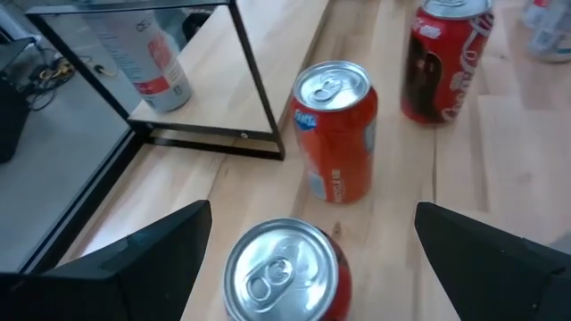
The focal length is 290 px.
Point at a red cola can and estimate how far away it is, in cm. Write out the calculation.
Location: (445, 54)
Edges: (407, 48), (475, 67)
Apparent size = sqrt((475 - 407)^2 + (67 - 48)^2) = 71 px
Actual size ≈ 6.1 cm
Distance = focal length * actual size / apparent size = 290 * 6.1 / 71 = 24.9 cm
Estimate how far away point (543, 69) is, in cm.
34.0
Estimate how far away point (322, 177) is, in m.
0.246
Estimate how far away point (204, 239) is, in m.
0.100
